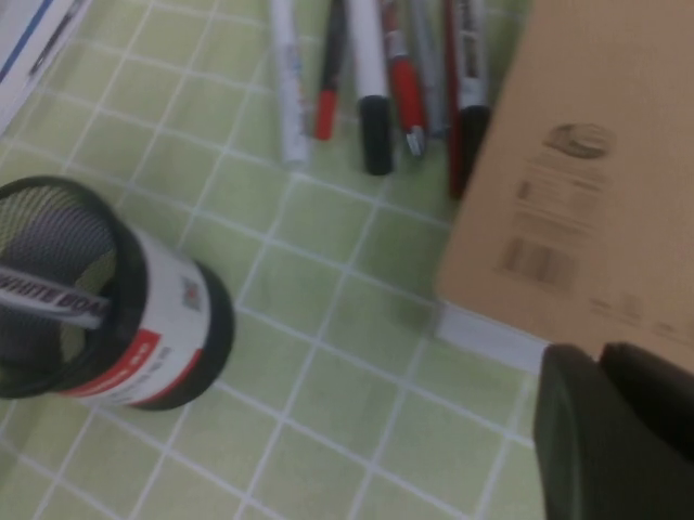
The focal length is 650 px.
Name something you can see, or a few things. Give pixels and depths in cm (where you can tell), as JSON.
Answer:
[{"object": "black mesh pen holder", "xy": [178, 313]}, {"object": "marker", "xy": [49, 295], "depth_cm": 28.0}]

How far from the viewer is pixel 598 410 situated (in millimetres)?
86

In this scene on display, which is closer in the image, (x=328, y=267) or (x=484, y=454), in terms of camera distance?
(x=484, y=454)

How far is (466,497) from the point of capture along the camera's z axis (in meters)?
0.28

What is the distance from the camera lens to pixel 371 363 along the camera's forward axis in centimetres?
30.6

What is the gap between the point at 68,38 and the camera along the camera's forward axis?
1.404 feet

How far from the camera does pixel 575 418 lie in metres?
0.08

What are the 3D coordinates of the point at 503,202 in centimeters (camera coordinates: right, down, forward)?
(6.9, -2.7, 27.5)

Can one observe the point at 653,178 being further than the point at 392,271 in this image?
No

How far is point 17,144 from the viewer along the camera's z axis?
0.41 m

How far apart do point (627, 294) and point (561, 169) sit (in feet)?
0.19

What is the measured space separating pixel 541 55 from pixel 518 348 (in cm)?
12.9

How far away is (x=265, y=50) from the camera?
1.240ft

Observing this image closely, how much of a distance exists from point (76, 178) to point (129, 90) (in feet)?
0.20

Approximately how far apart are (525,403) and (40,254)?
222 mm

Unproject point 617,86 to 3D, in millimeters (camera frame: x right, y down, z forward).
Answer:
(117, -77, 278)

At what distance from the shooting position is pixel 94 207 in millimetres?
256
